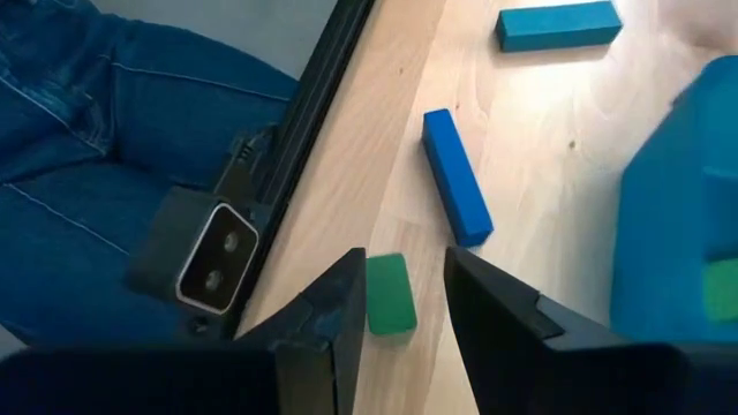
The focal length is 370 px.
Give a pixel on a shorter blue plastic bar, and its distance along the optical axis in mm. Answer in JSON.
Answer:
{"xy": [557, 27], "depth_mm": 231}

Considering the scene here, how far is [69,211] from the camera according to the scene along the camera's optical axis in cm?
36.0

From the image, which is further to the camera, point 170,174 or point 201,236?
point 170,174

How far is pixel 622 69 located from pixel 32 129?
1.652 ft

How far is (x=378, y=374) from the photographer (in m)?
0.171

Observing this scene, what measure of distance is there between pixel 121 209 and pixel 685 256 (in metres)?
0.427

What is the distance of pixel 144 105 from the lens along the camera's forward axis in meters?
0.415

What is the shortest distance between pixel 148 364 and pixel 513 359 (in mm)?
59

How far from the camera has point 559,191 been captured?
0.659ft

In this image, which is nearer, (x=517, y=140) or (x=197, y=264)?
(x=197, y=264)

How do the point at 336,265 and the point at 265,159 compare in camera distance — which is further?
the point at 265,159

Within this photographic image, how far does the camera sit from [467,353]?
0.301ft

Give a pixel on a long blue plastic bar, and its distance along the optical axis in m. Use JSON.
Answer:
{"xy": [457, 174], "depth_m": 0.183}

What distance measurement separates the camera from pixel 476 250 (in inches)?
7.52

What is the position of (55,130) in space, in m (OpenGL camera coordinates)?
(-0.318, 0.079, -0.379)

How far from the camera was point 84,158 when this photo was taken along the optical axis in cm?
40.1

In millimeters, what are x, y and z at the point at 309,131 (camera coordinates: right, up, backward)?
(-34, 45, -221)

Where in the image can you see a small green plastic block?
[388,293]

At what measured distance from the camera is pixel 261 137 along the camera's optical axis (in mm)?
198

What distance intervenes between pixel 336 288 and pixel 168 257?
0.094 metres
